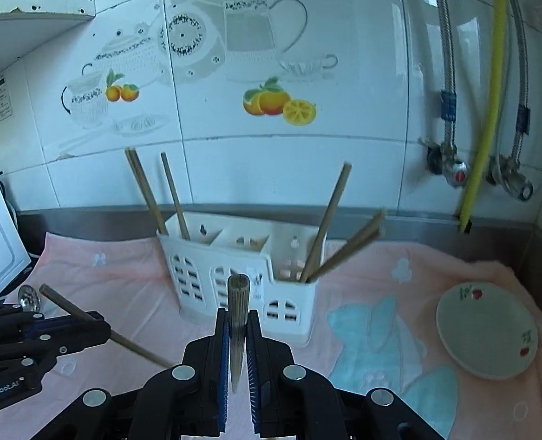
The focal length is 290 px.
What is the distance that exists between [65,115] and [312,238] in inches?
18.74

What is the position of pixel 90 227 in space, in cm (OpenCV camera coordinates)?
(-35.4, 0.8, 48.3)

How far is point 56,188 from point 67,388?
416mm

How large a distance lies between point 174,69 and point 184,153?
0.439 ft

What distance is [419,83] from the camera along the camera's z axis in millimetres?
327

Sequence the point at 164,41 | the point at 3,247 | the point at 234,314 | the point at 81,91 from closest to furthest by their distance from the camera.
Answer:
the point at 234,314
the point at 164,41
the point at 81,91
the point at 3,247

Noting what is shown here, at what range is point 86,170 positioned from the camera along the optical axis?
452 mm

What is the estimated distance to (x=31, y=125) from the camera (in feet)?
1.339

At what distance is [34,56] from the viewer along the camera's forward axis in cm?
33.6

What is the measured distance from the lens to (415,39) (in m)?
0.298

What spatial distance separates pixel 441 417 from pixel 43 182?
0.801 meters

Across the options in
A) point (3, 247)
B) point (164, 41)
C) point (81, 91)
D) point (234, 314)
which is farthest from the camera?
point (3, 247)

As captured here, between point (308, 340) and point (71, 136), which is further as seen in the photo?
point (71, 136)

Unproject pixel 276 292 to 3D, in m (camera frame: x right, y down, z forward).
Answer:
(0.006, 0.078, 0.305)

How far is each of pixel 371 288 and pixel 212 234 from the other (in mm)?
262

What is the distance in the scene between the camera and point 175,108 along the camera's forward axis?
38.7 centimetres

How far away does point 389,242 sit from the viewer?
41.6 centimetres

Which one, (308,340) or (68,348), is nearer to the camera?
(68,348)

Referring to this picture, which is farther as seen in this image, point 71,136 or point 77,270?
point 77,270

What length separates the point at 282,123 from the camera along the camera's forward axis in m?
0.385

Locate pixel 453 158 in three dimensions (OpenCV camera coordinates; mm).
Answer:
(249, -87, 323)

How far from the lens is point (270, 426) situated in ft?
0.202

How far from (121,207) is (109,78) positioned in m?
0.235
